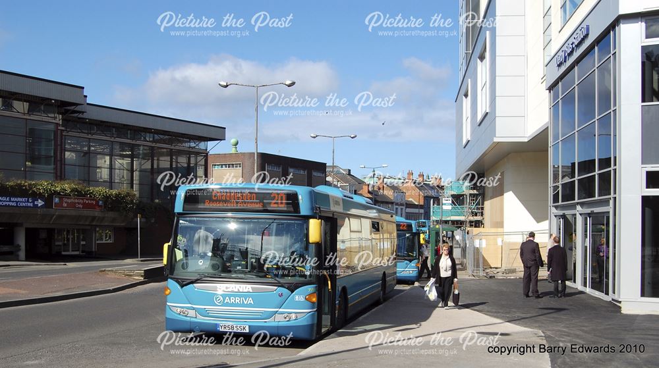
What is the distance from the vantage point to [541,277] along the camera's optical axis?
2550cm

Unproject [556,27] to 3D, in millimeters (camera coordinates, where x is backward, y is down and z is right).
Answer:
(-21250, -5341, 7764)

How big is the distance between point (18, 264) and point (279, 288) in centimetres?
2844

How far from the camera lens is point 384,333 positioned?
36.1 feet

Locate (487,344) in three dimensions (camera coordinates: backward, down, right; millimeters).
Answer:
(-9672, 2503, 2457)

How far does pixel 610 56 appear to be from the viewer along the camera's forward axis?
49.8 feet

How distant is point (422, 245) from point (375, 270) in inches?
433

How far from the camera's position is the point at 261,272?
9734mm

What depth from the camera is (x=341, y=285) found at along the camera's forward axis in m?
11.7

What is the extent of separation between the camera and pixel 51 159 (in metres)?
44.3

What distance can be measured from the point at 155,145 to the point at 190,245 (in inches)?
1948

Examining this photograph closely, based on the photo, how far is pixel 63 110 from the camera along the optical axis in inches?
1817

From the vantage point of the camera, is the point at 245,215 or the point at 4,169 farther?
the point at 4,169

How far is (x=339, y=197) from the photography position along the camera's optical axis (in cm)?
1209

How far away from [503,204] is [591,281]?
63.2 ft

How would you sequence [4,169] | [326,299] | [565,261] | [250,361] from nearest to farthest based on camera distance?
[250,361] < [326,299] < [565,261] < [4,169]

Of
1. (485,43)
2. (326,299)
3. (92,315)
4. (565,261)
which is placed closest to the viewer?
(326,299)

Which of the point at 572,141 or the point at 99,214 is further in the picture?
the point at 99,214

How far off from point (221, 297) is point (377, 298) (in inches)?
292

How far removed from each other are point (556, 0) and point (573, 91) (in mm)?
4723

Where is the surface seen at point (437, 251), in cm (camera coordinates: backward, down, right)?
(-2981, 326, 520)

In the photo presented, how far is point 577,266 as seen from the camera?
18516 millimetres

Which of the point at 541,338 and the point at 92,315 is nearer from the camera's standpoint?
the point at 541,338
